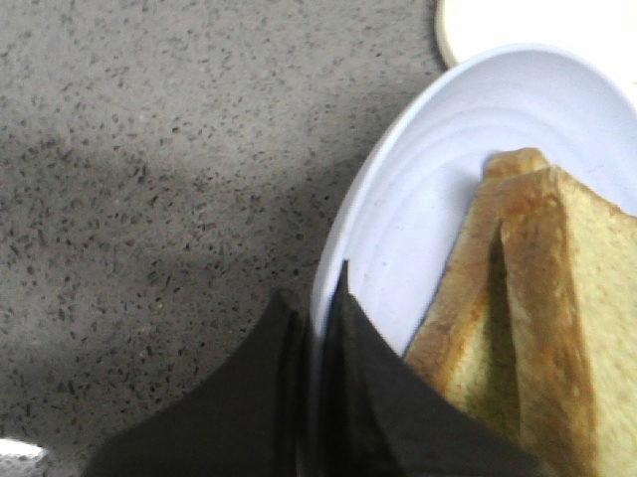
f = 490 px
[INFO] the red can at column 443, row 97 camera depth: not in the image
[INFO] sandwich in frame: true
